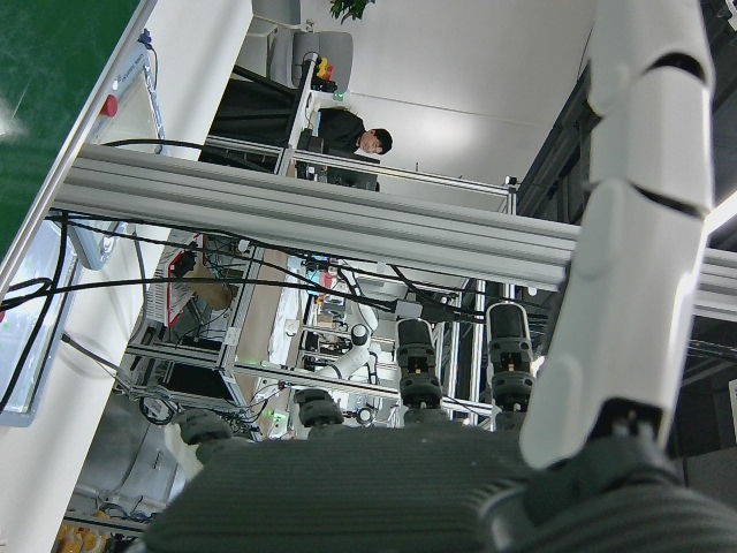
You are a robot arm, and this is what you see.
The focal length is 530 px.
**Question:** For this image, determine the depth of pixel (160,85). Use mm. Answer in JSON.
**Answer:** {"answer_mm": 1004}

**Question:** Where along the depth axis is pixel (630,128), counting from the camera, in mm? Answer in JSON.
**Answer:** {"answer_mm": 100}

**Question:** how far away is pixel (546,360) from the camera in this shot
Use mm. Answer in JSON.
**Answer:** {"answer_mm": 101}

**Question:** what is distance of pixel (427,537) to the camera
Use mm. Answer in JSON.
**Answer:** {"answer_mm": 92}

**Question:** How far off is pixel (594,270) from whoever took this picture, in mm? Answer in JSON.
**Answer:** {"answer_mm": 95}

